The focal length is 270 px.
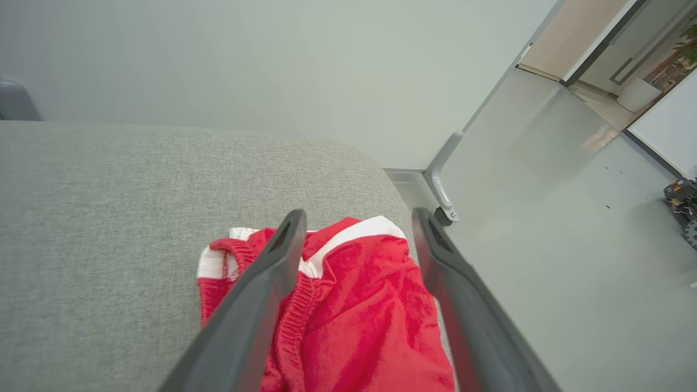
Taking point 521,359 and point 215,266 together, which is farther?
point 215,266

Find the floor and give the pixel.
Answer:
[544,245]

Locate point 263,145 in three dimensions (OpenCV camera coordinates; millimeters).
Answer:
(-93, -56, 295)

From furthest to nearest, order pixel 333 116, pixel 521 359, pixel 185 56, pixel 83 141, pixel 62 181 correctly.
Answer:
pixel 333 116, pixel 185 56, pixel 83 141, pixel 62 181, pixel 521 359

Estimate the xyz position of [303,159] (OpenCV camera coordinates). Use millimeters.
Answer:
(-50, -41, 303)

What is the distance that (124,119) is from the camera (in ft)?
1.596

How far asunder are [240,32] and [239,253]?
1.414ft

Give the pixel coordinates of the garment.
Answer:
(354, 315)

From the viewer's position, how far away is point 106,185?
0.650 ft

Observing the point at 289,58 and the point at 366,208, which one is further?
the point at 289,58

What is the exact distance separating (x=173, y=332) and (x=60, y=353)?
0.053 m

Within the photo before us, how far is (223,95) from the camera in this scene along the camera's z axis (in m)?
0.511

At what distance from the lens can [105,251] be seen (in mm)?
168

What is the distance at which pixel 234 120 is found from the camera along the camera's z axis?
0.557 m

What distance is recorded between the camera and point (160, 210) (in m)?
0.200

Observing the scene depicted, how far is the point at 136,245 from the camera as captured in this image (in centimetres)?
17.7

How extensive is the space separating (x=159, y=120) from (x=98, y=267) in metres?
0.447

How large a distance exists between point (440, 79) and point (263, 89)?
0.409 meters

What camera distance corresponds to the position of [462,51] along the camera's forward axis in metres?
0.594
